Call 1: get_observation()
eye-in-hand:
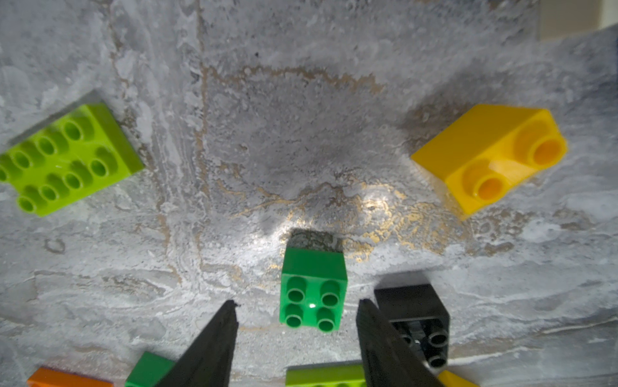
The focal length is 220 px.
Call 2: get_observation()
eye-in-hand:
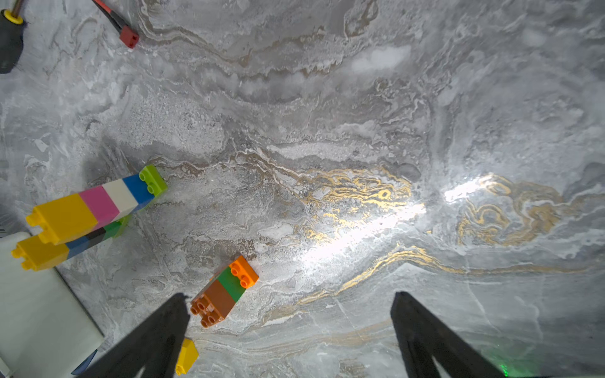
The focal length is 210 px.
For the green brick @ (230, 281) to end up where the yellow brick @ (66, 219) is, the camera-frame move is 13.0 cm left, 6.8 cm up and 4.3 cm back.
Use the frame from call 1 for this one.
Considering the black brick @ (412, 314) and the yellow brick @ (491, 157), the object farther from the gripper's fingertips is the yellow brick.
